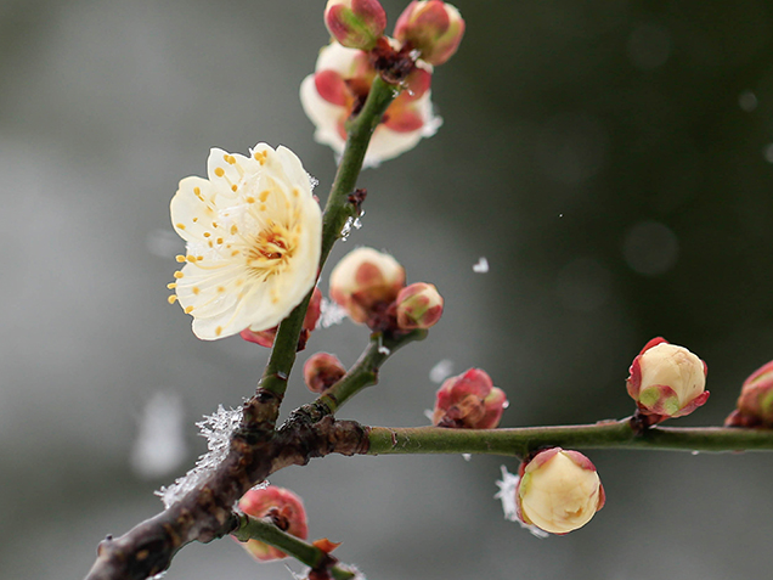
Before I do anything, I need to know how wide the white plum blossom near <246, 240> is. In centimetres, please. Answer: ~2.4cm
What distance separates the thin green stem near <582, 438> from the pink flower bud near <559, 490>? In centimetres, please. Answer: ~1.3cm
